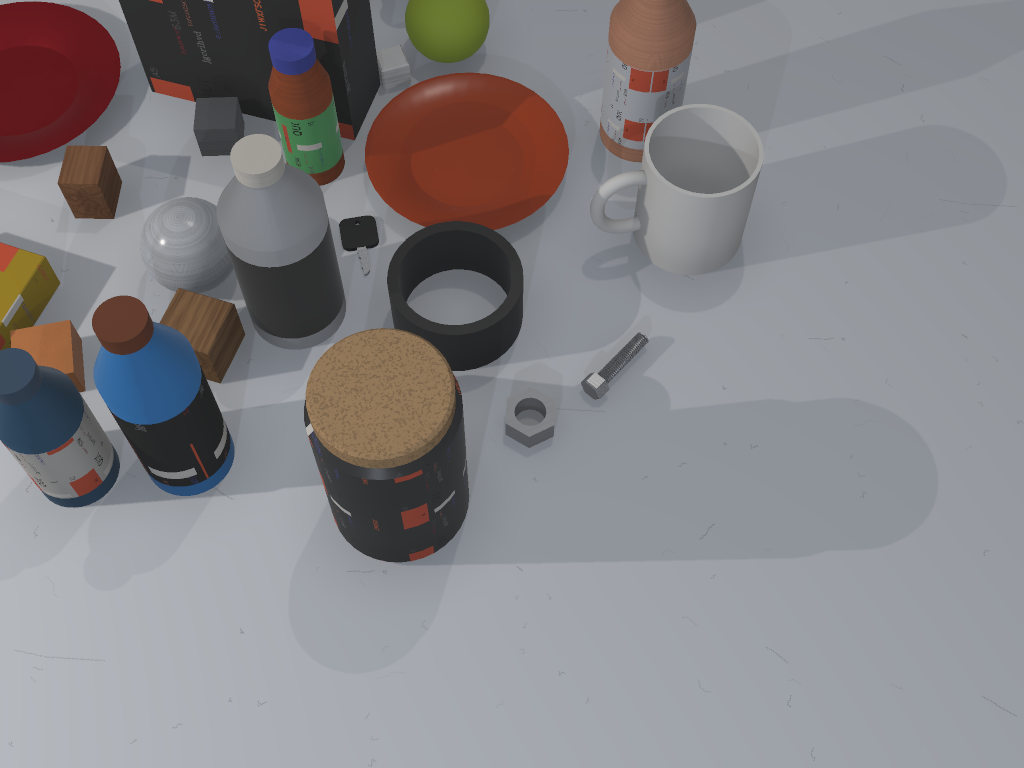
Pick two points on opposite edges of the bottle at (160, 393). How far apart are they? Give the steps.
Physical size ≈ 5.6 cm
Edge pixels: (114, 416), (203, 372)
Size in the image = √((203 - 114)² + (416 - 372)²) = 99 px
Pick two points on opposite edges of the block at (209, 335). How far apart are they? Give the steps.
Physical size ≈ 5.4 cm
Edge pixels: (164, 313), (236, 349)
Size in the image = √((236 - 164)² + (349 - 313)²) = 80 px
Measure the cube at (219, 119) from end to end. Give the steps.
Physical size ≈ 4.2 cm
Edge pixels: (219, 97), (219, 155)
Size in the image = 155 - 97 = 58 px
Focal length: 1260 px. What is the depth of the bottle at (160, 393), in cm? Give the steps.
Distance from the camera = focal length × physical size / size in the image = 1260 × 5.6 / 99 = 71.3 cm
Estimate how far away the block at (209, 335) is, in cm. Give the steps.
Distance from the camera = focal length × physical size / size in the image = 1260 × 5.4 / 80 = 85.0 cm
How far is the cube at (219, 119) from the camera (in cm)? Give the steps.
Distance from the camera = focal length × physical size / size in the image = 1260 × 4.2 / 58 = 91.2 cm
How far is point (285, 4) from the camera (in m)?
0.850
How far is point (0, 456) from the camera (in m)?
0.831
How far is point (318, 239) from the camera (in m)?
0.786
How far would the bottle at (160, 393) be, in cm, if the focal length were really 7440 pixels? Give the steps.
Distance from the camera = focal length × physical size / size in the image = 7440 × 5.6 / 99 = 420.8 cm
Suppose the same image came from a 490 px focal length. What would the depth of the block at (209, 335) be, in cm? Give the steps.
Distance from the camera = focal length × physical size / size in the image = 490 × 5.4 / 80 = 33.1 cm
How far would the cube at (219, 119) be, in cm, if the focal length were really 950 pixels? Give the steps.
Distance from the camera = focal length × physical size / size in the image = 950 × 4.2 / 58 = 68.8 cm
